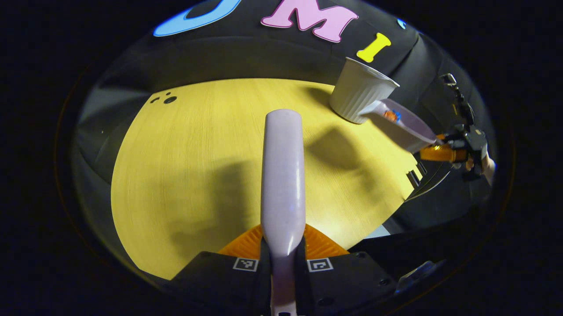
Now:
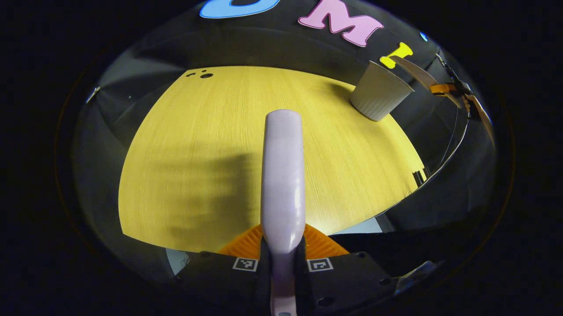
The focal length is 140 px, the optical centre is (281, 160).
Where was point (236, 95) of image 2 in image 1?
[203, 116]
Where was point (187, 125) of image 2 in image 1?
[157, 158]
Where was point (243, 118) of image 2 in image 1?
[211, 143]
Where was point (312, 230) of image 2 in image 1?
on the gripper
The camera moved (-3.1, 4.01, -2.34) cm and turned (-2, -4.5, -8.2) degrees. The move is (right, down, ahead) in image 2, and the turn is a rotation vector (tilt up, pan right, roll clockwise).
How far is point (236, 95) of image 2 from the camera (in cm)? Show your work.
In image 1: (203, 116)
Lens distortion: too large to triangulate
Estimated depth: about 34.7 cm
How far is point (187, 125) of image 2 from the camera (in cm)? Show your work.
In image 1: (157, 158)
Lens distortion: too large to triangulate
Estimated depth: about 26.0 cm
